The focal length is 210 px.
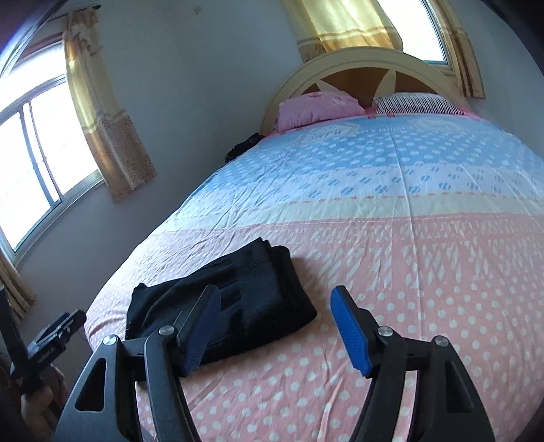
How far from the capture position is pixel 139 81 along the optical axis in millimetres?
1084

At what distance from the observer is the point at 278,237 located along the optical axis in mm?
389

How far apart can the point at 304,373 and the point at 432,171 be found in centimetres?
50.8

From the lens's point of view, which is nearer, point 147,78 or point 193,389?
point 193,389

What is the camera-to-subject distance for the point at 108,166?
0.966 meters

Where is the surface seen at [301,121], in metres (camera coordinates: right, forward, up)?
(0.171, 1.220, 0.734)

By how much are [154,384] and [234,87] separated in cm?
217.7

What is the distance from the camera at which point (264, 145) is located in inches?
46.01

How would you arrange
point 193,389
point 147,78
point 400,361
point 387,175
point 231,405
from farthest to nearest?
point 147,78
point 387,175
point 193,389
point 231,405
point 400,361

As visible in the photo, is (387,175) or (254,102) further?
(254,102)

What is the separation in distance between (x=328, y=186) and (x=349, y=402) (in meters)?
0.438

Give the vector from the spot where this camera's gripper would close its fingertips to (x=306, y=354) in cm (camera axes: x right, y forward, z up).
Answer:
(3.2, 6.9, -9.4)

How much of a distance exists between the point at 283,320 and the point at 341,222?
0.711 feet

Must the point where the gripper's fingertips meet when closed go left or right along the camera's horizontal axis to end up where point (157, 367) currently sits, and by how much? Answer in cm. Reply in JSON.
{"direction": "left", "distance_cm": 4.2}

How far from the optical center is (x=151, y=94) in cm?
121.7

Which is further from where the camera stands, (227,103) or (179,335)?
(227,103)

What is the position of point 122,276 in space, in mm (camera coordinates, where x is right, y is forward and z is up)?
(-448, 482, -126)

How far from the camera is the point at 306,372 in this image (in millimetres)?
180

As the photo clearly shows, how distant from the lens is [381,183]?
0.416 metres

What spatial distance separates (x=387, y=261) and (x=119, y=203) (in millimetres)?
1508

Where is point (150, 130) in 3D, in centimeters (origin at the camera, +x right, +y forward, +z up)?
(-99.1, 128.7, 82.1)

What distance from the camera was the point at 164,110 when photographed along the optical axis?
1369 millimetres

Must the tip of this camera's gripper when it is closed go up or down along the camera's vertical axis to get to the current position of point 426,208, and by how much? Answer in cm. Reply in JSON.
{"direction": "up", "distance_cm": 8.2}

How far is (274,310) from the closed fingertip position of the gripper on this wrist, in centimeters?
9.4

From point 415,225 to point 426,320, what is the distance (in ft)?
0.572

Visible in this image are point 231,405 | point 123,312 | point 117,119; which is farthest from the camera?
point 117,119

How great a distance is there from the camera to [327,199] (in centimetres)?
43.6
